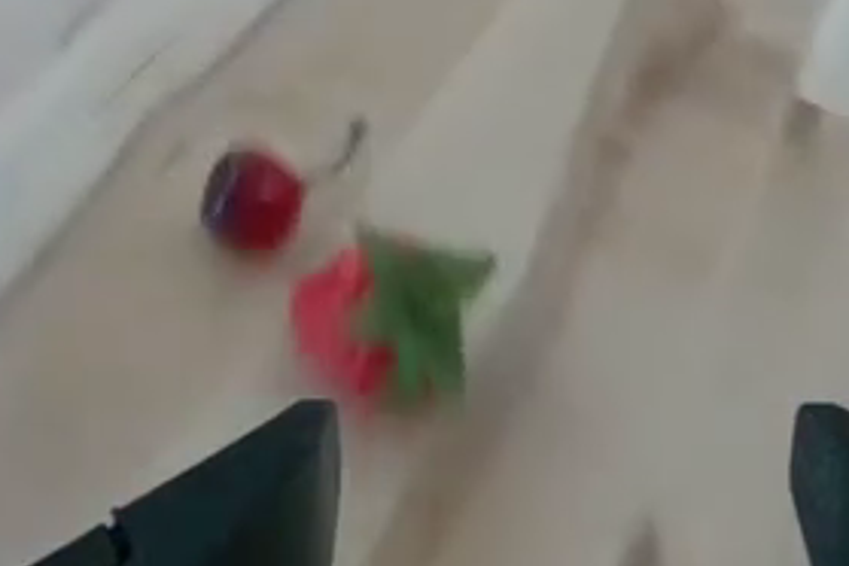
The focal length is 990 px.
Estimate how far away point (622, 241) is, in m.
0.242
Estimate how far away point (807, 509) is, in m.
0.102
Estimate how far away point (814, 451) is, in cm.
10.1
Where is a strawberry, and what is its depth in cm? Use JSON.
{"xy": [381, 305], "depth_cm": 19.4}
